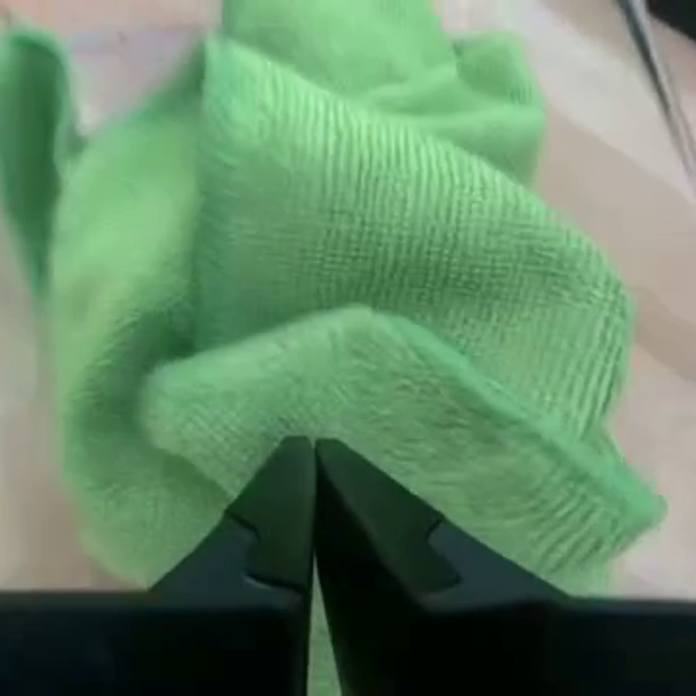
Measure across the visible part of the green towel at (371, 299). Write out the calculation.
Real size ≈ 11.6 cm
Edges: (53, 349), (607, 263)
Size in the image = √((607 - 53)² + (349 - 263)²) = 561 px
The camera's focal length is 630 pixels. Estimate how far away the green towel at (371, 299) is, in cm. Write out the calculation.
Depth = focal length · real size / size in the image = 630 · 11.6 / 561 = 13.0 cm
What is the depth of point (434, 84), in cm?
15.4
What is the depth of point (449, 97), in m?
0.153
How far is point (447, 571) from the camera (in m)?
0.062
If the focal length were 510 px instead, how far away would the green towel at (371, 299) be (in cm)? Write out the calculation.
Depth = focal length · real size / size in the image = 510 · 11.6 / 561 = 10.5 cm
